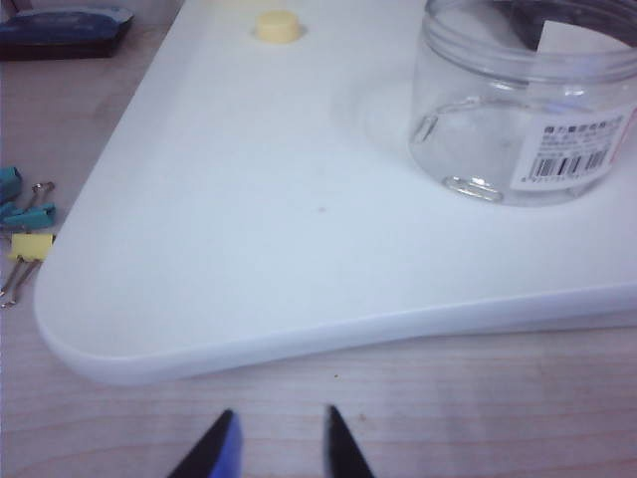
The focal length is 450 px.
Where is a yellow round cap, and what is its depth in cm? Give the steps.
Pixel: (277, 26)
Opposite edges: (257, 26), (299, 26)
Span in the image = 299 - 257 = 42 px
Actual span ≈ 3.1 cm
Distance = focal length * actual span / span in the image = 450 * 3.1 / 42 = 33.2 cm
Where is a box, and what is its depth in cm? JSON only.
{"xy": [528, 100], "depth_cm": 17.2}
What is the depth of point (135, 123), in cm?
26.5
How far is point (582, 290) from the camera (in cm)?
17.0
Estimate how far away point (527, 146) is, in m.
0.182
